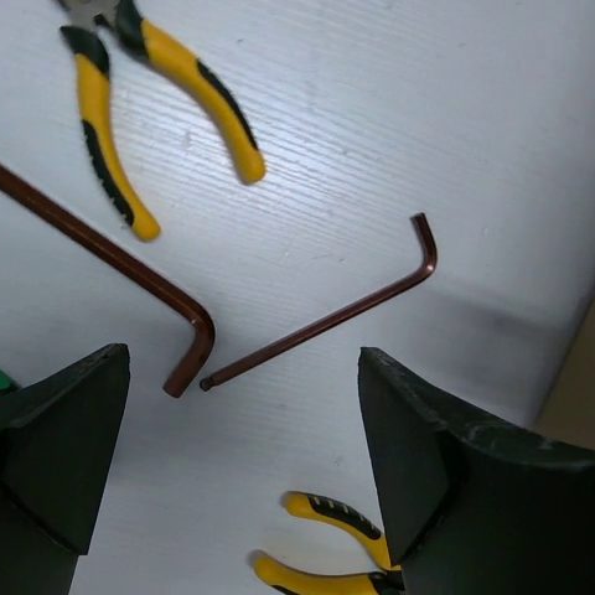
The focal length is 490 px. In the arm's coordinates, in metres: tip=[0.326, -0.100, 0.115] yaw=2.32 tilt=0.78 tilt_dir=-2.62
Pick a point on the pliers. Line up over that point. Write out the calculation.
Pliers: pixel (139, 36)
Going straight down, the gripper lands at: (207, 311)
Error right in the image ≈ -0.030 m
Error up in the image ≈ 0.123 m
Image right, in the arm's axes = (cos(yaw), sin(yaw)) = (cos(2.32), sin(2.32)) = (-0.681, 0.732)
Image up, in the arm's axes = (-sin(yaw), cos(yaw)) = (-0.732, -0.681)
Move = error right * image right + error up * image up = -0.030 * (-0.681, 0.732) + 0.123 * (-0.732, -0.681) = (-0.070, -0.106) m
Goal = tip + move = (0.326, -0.100) + (-0.070, -0.106) = (0.256, -0.206) m
Length of the move = sqrt((-0.070)^2 + (-0.106)^2) = 0.127 m
Lined up to begin with (within 0.02 m)? 0.127 >= 0.02, so no
